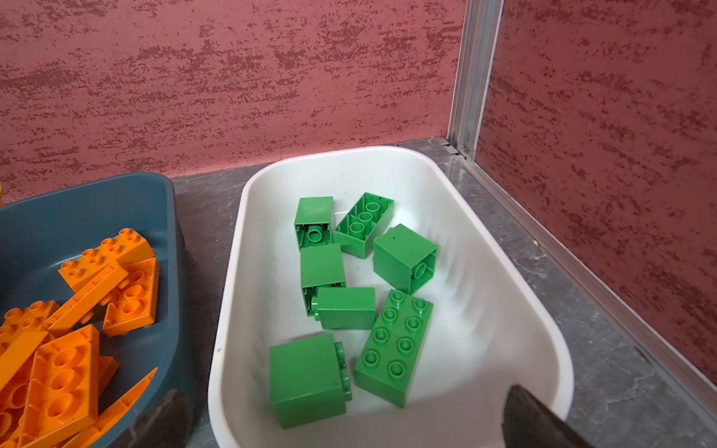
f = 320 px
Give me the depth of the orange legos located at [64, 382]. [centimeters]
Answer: 18.1 cm
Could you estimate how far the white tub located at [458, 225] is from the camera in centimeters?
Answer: 23.6 cm
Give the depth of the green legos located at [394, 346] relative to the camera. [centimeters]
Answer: 20.0 cm
